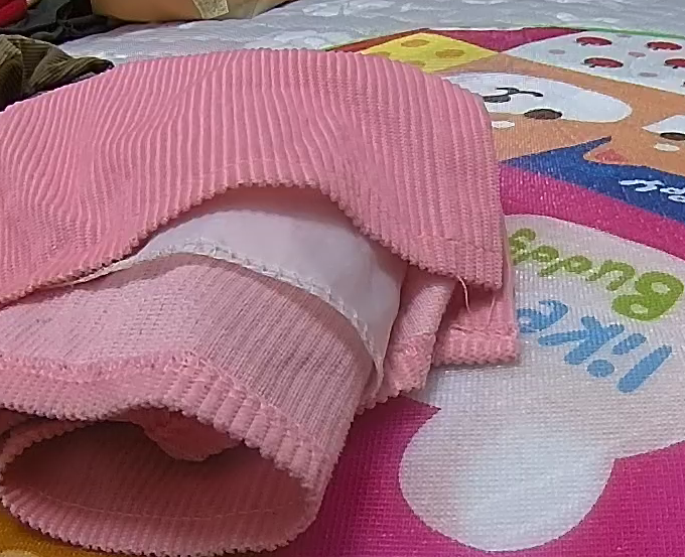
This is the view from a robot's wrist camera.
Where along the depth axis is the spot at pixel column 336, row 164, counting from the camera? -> 7.9 inches
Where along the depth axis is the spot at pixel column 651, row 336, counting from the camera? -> 7.6 inches
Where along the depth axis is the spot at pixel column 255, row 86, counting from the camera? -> 9.7 inches
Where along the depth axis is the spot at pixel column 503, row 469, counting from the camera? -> 6.3 inches
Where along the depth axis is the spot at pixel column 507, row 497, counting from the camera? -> 6.1 inches
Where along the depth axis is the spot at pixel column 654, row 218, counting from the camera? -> 10.5 inches
